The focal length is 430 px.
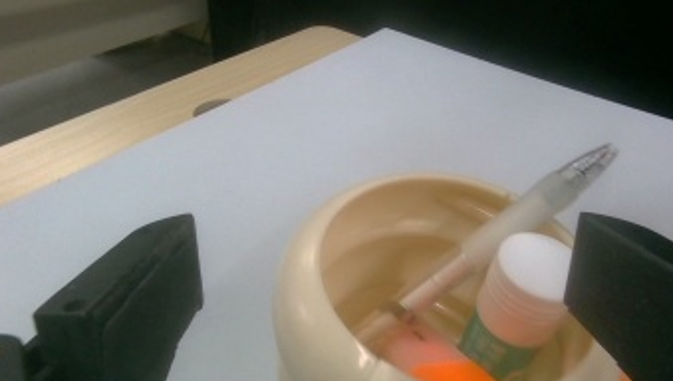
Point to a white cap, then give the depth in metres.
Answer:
[517, 286], 0.118 metres

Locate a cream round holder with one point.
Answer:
(338, 266)

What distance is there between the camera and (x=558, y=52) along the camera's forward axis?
25.75 inches

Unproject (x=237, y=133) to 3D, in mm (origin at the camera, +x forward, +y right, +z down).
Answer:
(342, -78, -44)

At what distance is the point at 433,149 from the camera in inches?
13.41

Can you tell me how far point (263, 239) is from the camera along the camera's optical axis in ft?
0.845

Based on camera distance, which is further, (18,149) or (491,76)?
(491,76)

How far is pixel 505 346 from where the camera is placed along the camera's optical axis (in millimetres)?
128

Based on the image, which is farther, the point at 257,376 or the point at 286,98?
the point at 286,98

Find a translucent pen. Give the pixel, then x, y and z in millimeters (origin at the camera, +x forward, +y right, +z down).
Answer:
[527, 207], at (139, 62, 6)

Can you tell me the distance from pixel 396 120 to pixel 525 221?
0.243 meters

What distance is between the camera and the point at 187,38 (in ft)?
6.815

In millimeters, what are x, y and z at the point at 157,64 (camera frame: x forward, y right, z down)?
(1864, -763, -537)

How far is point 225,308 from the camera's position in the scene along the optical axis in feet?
0.719

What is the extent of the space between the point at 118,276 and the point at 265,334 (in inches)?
6.04

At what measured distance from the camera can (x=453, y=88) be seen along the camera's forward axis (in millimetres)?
424

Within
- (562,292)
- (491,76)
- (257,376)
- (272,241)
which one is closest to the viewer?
(562,292)

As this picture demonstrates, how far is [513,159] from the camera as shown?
0.338 m

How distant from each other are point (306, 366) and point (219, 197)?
193 millimetres

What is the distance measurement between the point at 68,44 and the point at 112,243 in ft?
4.420
